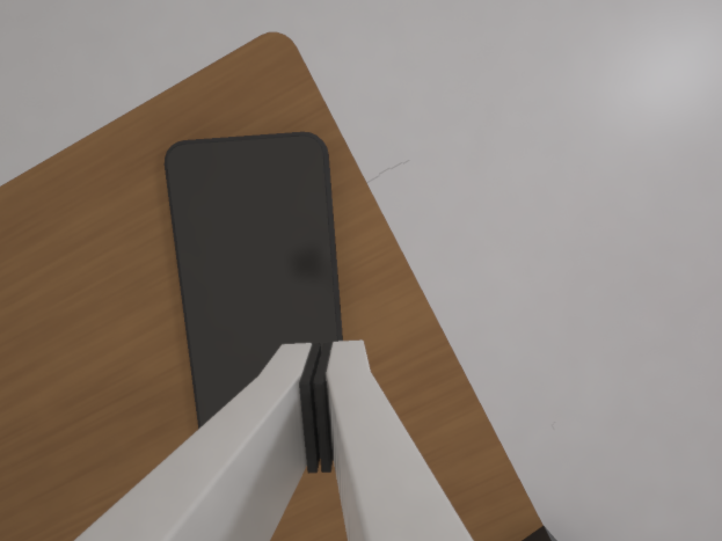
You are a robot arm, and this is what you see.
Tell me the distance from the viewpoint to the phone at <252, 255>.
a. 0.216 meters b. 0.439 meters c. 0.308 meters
a. 0.216 meters
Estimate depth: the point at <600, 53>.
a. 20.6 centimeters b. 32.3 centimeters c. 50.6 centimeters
a. 20.6 centimeters
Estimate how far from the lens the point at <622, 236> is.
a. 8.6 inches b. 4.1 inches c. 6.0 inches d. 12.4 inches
a. 8.6 inches
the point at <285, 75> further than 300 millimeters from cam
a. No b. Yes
a. No
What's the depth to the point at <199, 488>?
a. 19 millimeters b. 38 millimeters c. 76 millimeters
c. 76 millimeters
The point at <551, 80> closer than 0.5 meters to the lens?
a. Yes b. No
a. Yes
